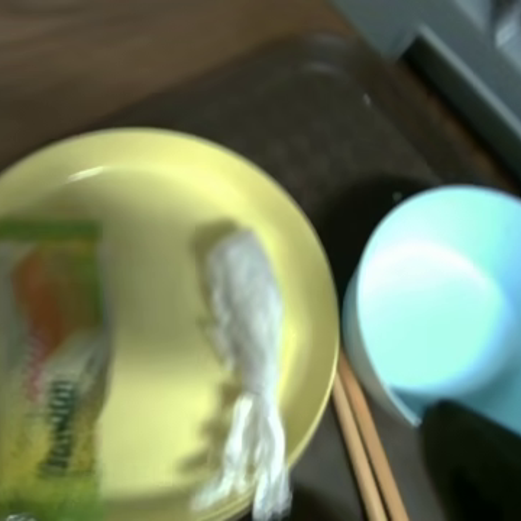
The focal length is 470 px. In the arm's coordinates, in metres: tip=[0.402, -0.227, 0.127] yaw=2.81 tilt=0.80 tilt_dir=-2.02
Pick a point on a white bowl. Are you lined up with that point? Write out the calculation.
White bowl: at (482, 327)
Going straight down, the gripper lands at: (161, 427)
Error right in the picture ≈ 0.165 m
Error up in the picture ≈ 0.049 m
Picture right, in the arm's axes = (cos(yaw), sin(yaw)) = (cos(2.81), sin(2.81)) = (-0.946, 0.326)
Picture up, in the arm's axes = (-sin(yaw), cos(yaw)) = (-0.326, -0.946)
Move = error right × picture right + error up × picture up = 0.165 × (-0.946, 0.326) + 0.049 × (-0.326, -0.946) = (-0.172, 0.007) m
Goal = tip + move = (0.402, -0.227) + (-0.172, 0.007) = (0.230, -0.220) m
Distance to move = √((-0.172)² + 0.007²) = 0.172 m
Lined up (within 0.02 m)? 0.172 ≥ 0.02, so no
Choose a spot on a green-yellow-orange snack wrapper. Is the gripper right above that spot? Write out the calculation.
Green-yellow-orange snack wrapper: at (52, 332)
Going straight down, the gripper lands at: (161, 427)
Error right in the picture ≈ -0.050 m
Error up in the picture ≈ 0.040 m
Picture right, in the arm's axes = (cos(yaw), sin(yaw)) = (cos(2.81), sin(2.81)) = (-0.946, 0.326)
Picture up, in the arm's axes = (-sin(yaw), cos(yaw)) = (-0.326, -0.946)
Move = error right × picture right + error up × picture up = -0.050 × (-0.946, 0.326) + 0.040 × (-0.326, -0.946) = (0.034, -0.054) m
Goal = tip + move = (0.402, -0.227) + (0.034, -0.054) = (0.436, -0.281) m
Distance to move = √(0.034² + (-0.054)²) = 0.064 m
Lined up (within 0.02 m)? 0.064 ≥ 0.02, so no
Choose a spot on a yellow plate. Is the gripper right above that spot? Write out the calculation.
Yellow plate: at (158, 181)
Going straight down, the gripper lands at: (161, 427)
Error right in the picture ≈ -0.005 m
Error up in the picture ≈ 0.119 m
Picture right, in the arm's axes = (cos(yaw), sin(yaw)) = (cos(2.81), sin(2.81)) = (-0.946, 0.326)
Picture up, in the arm's axes = (-sin(yaw), cos(yaw)) = (-0.326, -0.946)
Move = error right × picture right + error up × picture up = -0.005 × (-0.946, 0.326) + 0.119 × (-0.326, -0.946) = (-0.034, -0.114) m
Goal = tip + move = (0.402, -0.227) + (-0.034, -0.114) = (0.368, -0.341) m
Distance to move = √((-0.034)² + (-0.114)²) = 0.119 m
Lined up (within 0.02 m)? 0.119 ≥ 0.02, so no
